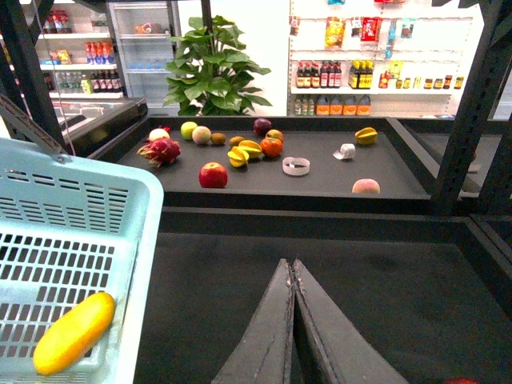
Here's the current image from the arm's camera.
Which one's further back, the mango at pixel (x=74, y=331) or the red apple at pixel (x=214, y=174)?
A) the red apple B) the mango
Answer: A
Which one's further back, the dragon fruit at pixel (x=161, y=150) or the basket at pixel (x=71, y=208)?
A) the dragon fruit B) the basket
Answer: A
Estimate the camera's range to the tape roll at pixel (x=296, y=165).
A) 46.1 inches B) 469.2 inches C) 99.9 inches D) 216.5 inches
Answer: A
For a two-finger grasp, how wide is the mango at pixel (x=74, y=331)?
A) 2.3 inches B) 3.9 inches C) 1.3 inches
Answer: A
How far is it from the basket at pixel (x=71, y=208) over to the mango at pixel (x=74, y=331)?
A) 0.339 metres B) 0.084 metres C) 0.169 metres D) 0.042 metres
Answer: C
